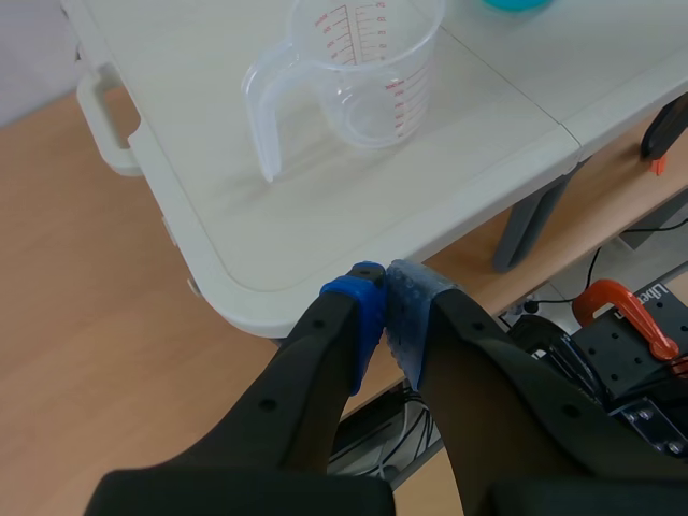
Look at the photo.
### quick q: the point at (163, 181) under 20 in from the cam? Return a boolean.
true

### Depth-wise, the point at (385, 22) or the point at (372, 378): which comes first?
The point at (385, 22) is nearer the lens.

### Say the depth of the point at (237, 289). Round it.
11 in, roughly.

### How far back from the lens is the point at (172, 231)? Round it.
Roughly 12 in.

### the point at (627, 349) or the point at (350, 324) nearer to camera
The point at (350, 324) is nearer.

